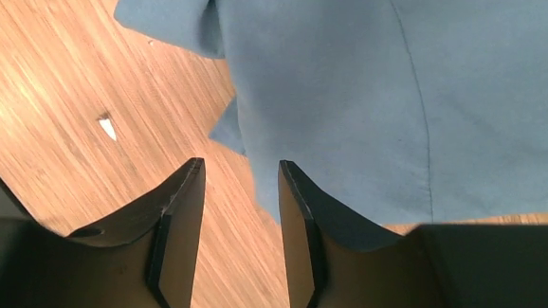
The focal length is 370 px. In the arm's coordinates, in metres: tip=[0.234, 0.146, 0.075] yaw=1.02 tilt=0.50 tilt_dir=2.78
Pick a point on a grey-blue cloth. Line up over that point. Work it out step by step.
Grey-blue cloth: pixel (375, 24)
Going straight down, the gripper lands at: (253, 111)
Error right in the image ≈ 0.061 m
Error up in the image ≈ 0.049 m
Image right, in the arm's axes = (cos(yaw), sin(yaw)) = (cos(1.02), sin(1.02)) = (0.523, 0.852)
Image up, in the arm's axes = (-sin(yaw), cos(yaw)) = (-0.852, 0.523)
Move = error right · image right + error up · image up = 0.061 · (0.523, 0.852) + 0.049 · (-0.852, 0.523) = (-0.010, 0.078) m
Target = tip + move = (0.234, 0.146) + (-0.010, 0.078) = (0.224, 0.224) m
Distance to move = √((-0.010)² + 0.078²) = 0.079 m
Lined up already (within 0.02 m)? 0.079 ≥ 0.02, so no
